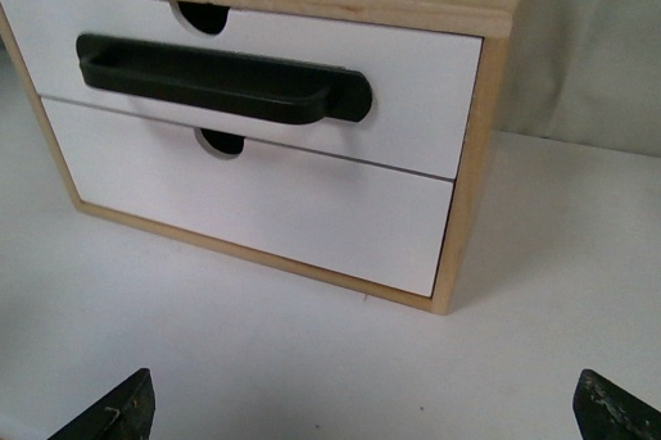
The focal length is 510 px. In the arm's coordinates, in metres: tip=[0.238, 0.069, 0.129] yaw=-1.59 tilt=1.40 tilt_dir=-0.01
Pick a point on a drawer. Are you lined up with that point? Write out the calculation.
Drawer: pixel (420, 72)
Going straight down, the gripper lands: below the picture
Gap right in the picture ≈ 0.044 m
Gap up in the picture ≈ 0.202 m
Picture right, in the arm's axes = (cos(yaw), sin(yaw)) = (cos(-1.59), sin(-1.59)) = (-0.019, -1.000)
Picture up, in the arm's axes = (-sin(yaw), cos(yaw)) = (1.000, -0.019)
Move = gap right * picture right + gap up * picture up = 0.044 * (-0.019, -1.000) + 0.202 * (1.000, -0.019) = (0.201, -0.048) m
Goal = tip + move = (0.238, 0.069) + (0.201, -0.048) = (0.439, 0.021) m
Length of the move = sqrt(0.201^2 + (-0.048)^2) = 0.207 m
Lined up (within 0.02 m)? 0.207 >= 0.02, so no
